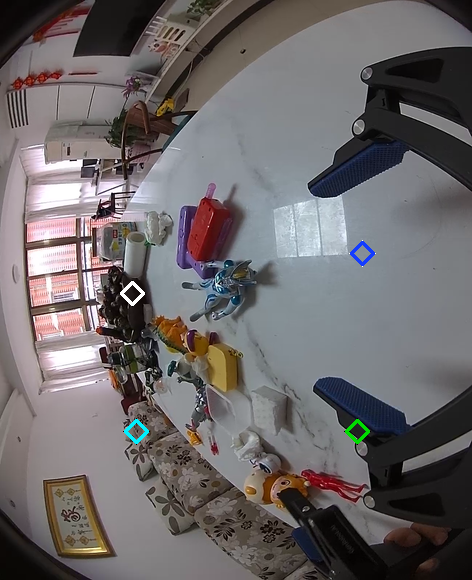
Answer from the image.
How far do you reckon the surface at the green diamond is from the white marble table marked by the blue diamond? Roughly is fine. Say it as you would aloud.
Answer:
Twelve centimetres.
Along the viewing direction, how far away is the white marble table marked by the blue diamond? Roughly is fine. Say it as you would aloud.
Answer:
Fourteen centimetres.
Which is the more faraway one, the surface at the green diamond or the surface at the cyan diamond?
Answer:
The surface at the cyan diamond.
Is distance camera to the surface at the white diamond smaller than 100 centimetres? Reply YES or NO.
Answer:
YES.
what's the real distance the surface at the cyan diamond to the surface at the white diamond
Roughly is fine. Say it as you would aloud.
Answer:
Two hundred nine centimetres.
